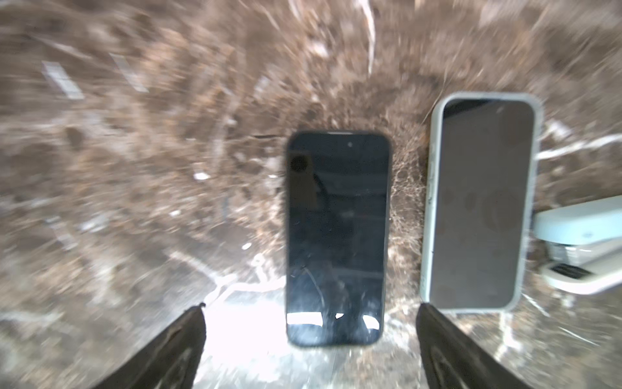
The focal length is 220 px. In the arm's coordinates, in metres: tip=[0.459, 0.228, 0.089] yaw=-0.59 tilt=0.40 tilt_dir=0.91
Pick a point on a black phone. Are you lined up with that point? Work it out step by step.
Black phone: pixel (336, 236)
Where the gripper would land: (305, 260)
Offset right in the picture ≈ 0.021 m
Offset up in the picture ≈ 0.017 m
Picture right, in the arm's axes = (cos(yaw), sin(yaw)) = (cos(-0.59), sin(-0.59)) = (0.831, -0.556)
Picture up, in the arm's axes = (-sin(yaw), cos(yaw)) = (0.556, 0.831)
Move = offset right × picture right + offset up × picture up = 0.021 × (0.831, -0.556) + 0.017 × (0.556, 0.831) = (0.027, 0.002) m
New position = tip + move = (0.459, 0.228) + (0.027, 0.002) = (0.486, 0.230) m
Distance to move = √(0.027² + 0.002²) = 0.027 m
Lined up (within 0.02 m)? 0.027 ≥ 0.02, so no
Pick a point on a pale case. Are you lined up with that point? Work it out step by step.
Pale case: pixel (481, 202)
Where the gripper would land: (305, 260)
Offset right in the picture ≈ 0.128 m
Offset up in the picture ≈ 0.040 m
Picture right, in the arm's axes = (cos(yaw), sin(yaw)) = (cos(-0.59), sin(-0.59)) = (0.831, -0.556)
Picture up, in the arm's axes = (-sin(yaw), cos(yaw)) = (0.556, 0.831)
Move = offset right × picture right + offset up × picture up = 0.128 × (0.831, -0.556) + 0.040 × (0.556, 0.831) = (0.129, -0.038) m
New position = tip + move = (0.459, 0.228) + (0.129, -0.038) = (0.588, 0.190) m
Distance to move = √(0.129² + (-0.038)²) = 0.134 m
Lined up (within 0.02 m)? 0.134 ≥ 0.02, so no
